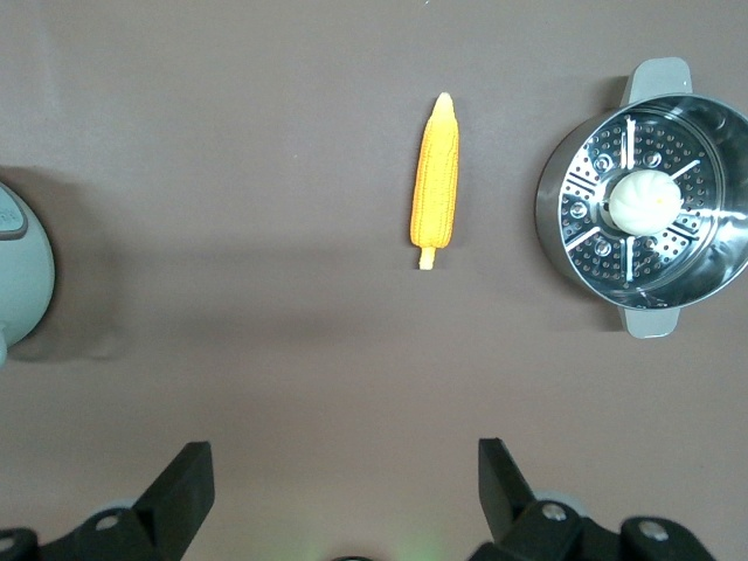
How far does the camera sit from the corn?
Roughly 52.4 centimetres from the viewpoint.
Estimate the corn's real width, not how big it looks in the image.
roughly 4.6 centimetres
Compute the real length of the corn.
It measures roughly 20.4 centimetres.
